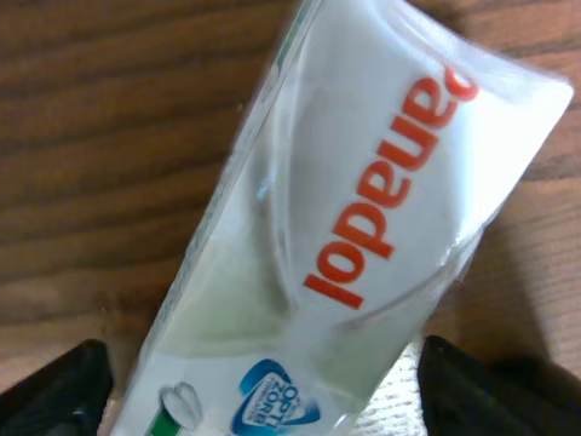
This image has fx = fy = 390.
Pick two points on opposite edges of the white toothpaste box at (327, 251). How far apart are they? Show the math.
True size ≈ 4.6 cm
Edges: (214, 196), (435, 304)
Apparent size = √((435 − 214)² + (304 − 196)²) = 246 px
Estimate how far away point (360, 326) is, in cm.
7.3
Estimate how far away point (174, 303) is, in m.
0.073
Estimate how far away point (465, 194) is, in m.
0.069
